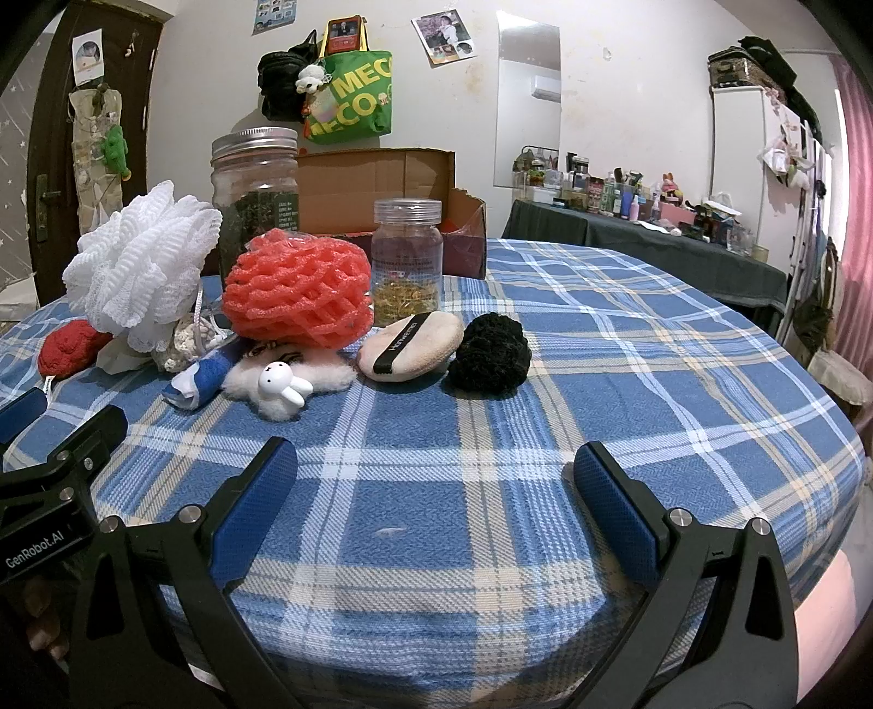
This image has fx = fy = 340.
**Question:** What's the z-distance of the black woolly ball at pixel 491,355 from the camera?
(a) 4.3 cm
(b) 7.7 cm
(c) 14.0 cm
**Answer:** (c) 14.0 cm

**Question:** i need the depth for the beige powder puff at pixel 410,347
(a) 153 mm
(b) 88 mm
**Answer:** (a) 153 mm

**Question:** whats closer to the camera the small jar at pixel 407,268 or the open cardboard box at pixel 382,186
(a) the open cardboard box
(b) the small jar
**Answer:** (b) the small jar

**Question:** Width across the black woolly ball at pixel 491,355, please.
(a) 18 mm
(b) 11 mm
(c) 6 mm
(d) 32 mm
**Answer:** (d) 32 mm

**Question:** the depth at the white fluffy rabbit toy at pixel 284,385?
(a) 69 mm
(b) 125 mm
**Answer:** (b) 125 mm

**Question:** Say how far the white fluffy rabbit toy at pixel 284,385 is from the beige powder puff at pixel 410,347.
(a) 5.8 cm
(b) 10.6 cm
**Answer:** (a) 5.8 cm

